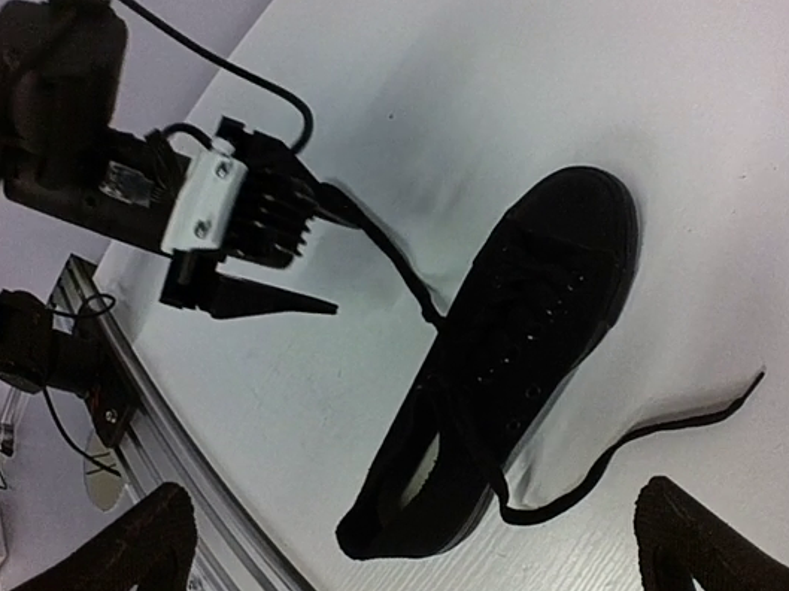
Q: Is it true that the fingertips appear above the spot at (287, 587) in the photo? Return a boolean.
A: True
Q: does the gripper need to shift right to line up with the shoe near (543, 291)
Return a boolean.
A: True
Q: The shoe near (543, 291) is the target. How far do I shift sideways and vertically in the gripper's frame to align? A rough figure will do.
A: Right: 6cm, then down: 4cm
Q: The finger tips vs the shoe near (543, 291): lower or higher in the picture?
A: Lower
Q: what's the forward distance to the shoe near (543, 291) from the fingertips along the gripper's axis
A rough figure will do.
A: 16cm
